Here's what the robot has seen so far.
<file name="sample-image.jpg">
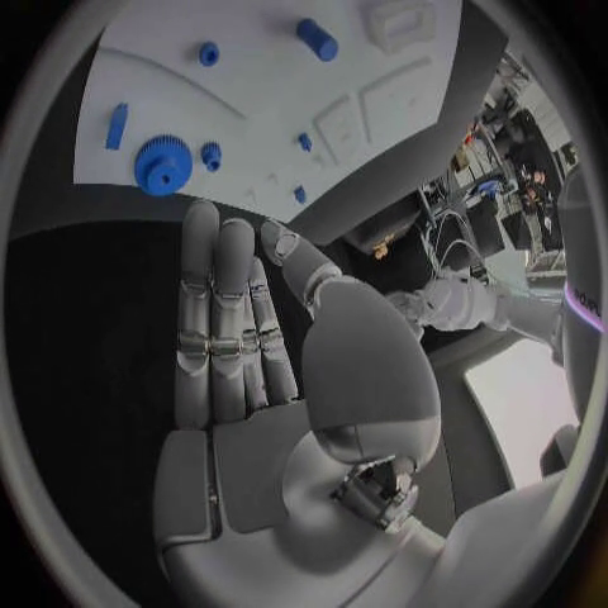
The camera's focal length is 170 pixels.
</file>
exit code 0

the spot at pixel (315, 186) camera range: 30.6 cm
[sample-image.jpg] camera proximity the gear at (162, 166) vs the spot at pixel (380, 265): the gear at (162, 166)
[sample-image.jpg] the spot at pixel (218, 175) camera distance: 18.0 cm
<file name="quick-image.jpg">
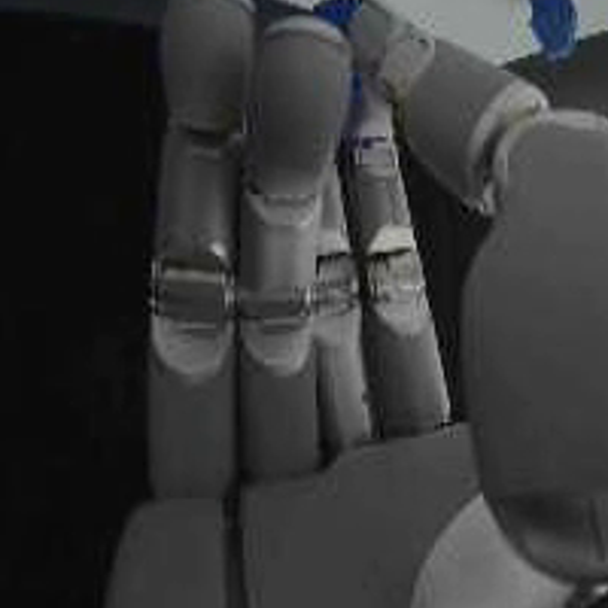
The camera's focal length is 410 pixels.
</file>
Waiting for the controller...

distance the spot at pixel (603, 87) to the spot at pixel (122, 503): 72.7 cm
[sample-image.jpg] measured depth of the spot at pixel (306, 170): 25.1 cm
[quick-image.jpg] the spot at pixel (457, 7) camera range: 15.0 cm
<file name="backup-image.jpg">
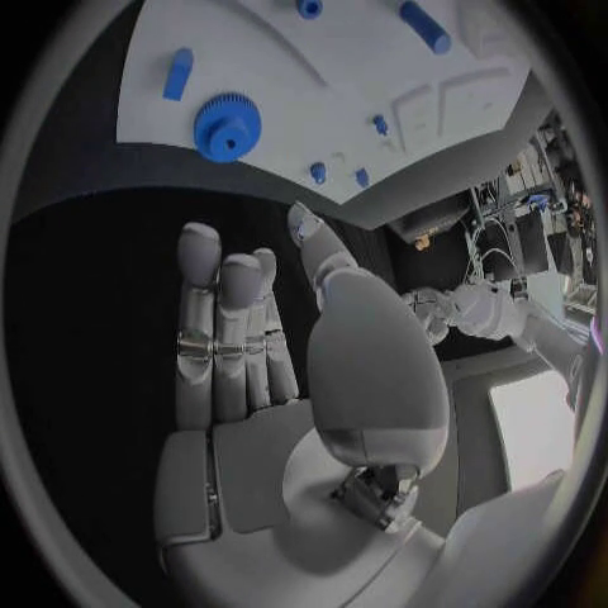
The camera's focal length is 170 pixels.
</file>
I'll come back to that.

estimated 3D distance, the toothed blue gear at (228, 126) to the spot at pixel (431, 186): 53.6 cm
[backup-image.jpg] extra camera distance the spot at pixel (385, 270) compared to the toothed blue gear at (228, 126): 204.3 cm
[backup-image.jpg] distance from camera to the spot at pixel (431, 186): 36.1 cm
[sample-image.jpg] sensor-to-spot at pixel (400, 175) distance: 38.4 cm
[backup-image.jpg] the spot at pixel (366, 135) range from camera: 17.2 cm
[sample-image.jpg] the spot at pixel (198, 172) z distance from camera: 16.0 cm
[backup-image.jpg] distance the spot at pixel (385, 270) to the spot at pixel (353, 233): 91.9 cm
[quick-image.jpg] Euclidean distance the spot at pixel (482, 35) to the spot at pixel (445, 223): 85.5 cm
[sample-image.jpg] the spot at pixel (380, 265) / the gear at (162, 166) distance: 289.7 cm
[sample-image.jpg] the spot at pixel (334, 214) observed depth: 49.5 cm
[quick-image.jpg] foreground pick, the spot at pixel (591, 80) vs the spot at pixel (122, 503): the spot at pixel (591, 80)
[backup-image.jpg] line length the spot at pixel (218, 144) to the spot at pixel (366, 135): 18.2 cm
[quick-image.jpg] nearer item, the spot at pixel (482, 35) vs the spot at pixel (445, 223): the spot at pixel (482, 35)
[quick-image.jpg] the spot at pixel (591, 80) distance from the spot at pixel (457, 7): 24.2 cm
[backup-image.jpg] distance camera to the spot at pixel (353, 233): 152.9 cm
